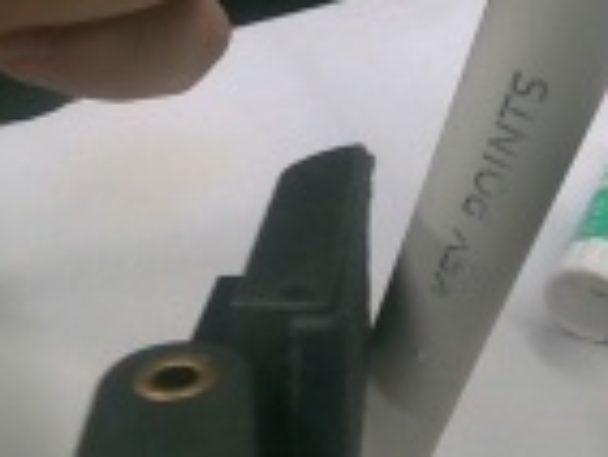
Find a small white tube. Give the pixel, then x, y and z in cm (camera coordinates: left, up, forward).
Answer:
(588, 278), at (-7.6, -1.3, 24.4)

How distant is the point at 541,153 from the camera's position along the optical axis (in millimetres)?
87

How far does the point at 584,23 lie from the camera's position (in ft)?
0.26

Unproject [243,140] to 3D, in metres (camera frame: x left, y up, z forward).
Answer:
(0.023, 0.035, 0.365)

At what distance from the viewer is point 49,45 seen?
14.4cm

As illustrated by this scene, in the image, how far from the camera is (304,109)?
0.38 meters

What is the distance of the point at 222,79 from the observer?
16.05 inches

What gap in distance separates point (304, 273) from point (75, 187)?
28.8 cm

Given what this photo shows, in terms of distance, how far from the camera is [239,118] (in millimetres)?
378

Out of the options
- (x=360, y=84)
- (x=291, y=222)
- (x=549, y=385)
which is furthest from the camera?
(x=360, y=84)

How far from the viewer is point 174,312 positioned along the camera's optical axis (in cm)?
28.9

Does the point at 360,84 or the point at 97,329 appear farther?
the point at 360,84

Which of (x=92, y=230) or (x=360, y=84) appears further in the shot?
(x=360, y=84)

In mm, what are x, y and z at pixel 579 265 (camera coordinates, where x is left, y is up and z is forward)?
(-74, -10, 246)

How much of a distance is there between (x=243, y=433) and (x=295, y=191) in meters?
0.04

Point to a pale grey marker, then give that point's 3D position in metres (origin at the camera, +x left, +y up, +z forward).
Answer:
(558,53), at (-0.023, 0.015, 0.080)

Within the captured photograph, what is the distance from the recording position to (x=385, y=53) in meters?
0.41

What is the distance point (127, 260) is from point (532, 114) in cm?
24.2

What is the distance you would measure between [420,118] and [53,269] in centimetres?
14.4
